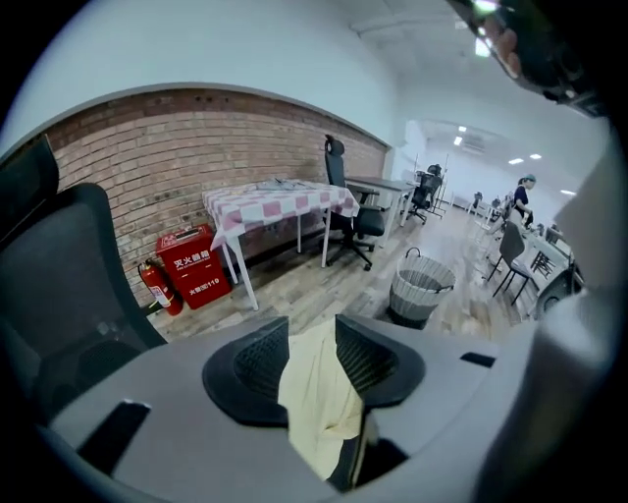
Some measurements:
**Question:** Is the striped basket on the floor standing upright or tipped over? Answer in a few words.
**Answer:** Standing upright

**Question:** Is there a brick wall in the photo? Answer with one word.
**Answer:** Yes

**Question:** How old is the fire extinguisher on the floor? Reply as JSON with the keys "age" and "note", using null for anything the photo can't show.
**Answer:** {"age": null, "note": "The photo doesn't show how old the fire extinguisher is."}

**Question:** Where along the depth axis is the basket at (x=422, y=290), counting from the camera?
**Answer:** 24.7 inches

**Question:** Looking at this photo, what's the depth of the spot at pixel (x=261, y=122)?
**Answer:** 34.1 inches

